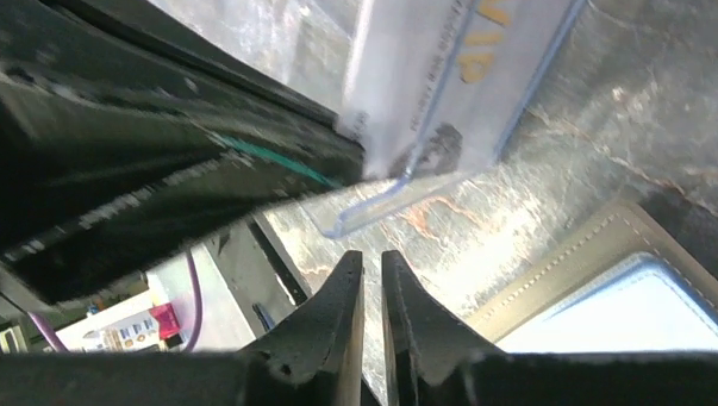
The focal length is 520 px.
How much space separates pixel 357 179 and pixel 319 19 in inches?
4.48

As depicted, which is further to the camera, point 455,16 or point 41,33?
point 455,16

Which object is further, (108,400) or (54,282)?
(54,282)

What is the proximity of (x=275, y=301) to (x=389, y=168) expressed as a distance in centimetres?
27.1

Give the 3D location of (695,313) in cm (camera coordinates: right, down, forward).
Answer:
(7.3, 2.4, 10.8)

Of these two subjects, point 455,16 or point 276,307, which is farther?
point 276,307

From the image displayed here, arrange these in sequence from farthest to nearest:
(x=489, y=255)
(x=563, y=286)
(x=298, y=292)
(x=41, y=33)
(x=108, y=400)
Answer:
1. (x=298, y=292)
2. (x=489, y=255)
3. (x=563, y=286)
4. (x=41, y=33)
5. (x=108, y=400)

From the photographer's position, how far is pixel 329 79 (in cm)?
23.2

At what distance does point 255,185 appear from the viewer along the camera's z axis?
126 mm

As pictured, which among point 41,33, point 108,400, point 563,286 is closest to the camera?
point 108,400

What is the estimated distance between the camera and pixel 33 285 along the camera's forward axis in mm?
108

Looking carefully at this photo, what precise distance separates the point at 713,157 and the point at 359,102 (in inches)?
3.17

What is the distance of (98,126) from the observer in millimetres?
100

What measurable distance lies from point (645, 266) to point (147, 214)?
0.380 ft

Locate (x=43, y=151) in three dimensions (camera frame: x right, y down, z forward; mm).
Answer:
(-61, -10, 101)

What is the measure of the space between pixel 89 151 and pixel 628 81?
121 mm

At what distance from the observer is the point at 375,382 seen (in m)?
0.295

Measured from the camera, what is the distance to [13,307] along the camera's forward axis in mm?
111

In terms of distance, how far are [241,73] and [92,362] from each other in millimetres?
87

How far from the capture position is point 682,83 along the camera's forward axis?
4.38 inches

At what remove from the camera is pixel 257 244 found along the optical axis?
1.260 feet

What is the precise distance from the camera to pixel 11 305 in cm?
10.9

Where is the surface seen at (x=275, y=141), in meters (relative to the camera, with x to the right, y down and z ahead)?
(-0.018, -0.014, 0.114)
